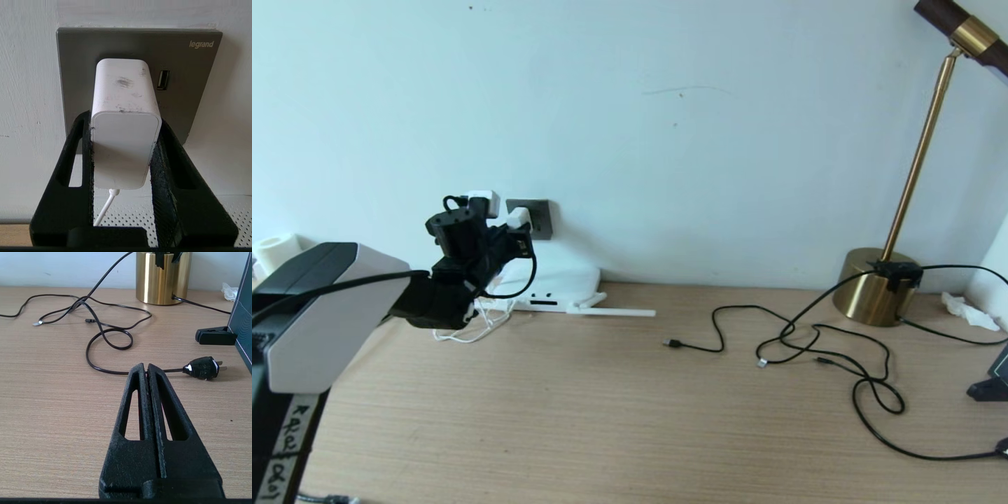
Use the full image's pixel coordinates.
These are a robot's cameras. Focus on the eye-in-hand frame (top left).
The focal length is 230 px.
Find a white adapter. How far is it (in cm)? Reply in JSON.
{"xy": [125, 115], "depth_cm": 9.1}
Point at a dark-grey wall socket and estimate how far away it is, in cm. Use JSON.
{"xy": [190, 77], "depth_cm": 13.0}
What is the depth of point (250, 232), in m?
0.184
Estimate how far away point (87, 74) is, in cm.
12.9
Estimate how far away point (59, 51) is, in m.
0.121
